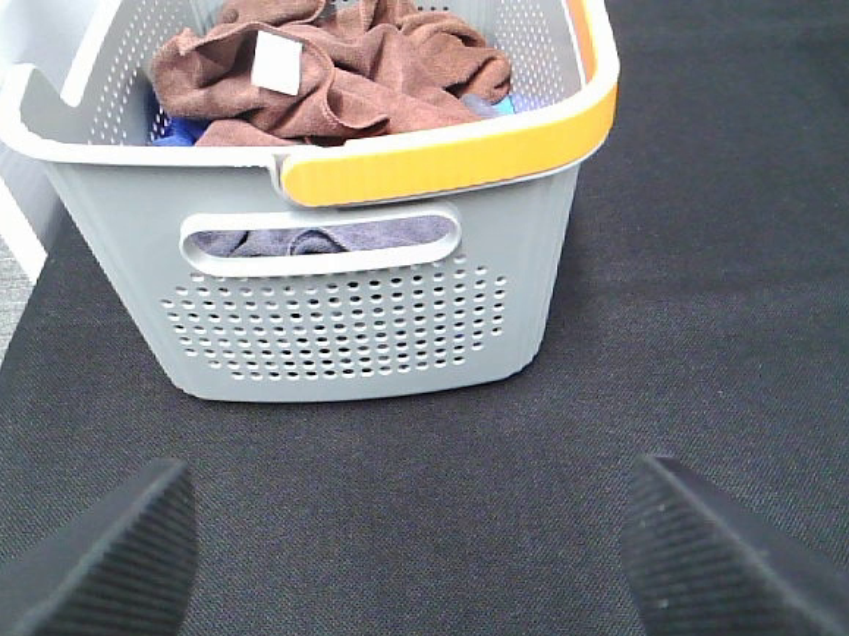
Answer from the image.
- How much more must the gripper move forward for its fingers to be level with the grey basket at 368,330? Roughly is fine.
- Around 24 cm
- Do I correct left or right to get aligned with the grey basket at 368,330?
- Left
